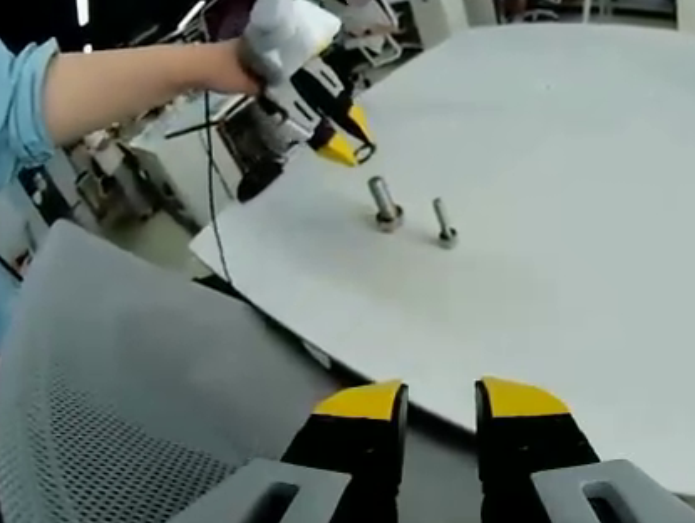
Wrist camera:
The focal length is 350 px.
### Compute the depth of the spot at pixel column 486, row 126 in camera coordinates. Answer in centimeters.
50.8cm

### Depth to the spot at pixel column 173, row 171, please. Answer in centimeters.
194.4cm

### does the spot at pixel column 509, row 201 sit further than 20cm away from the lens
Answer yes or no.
Yes

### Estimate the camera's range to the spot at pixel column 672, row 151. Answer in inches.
11.7in

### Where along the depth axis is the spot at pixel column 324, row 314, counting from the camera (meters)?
0.385m

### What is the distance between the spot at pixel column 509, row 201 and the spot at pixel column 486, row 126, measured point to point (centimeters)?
20.3cm

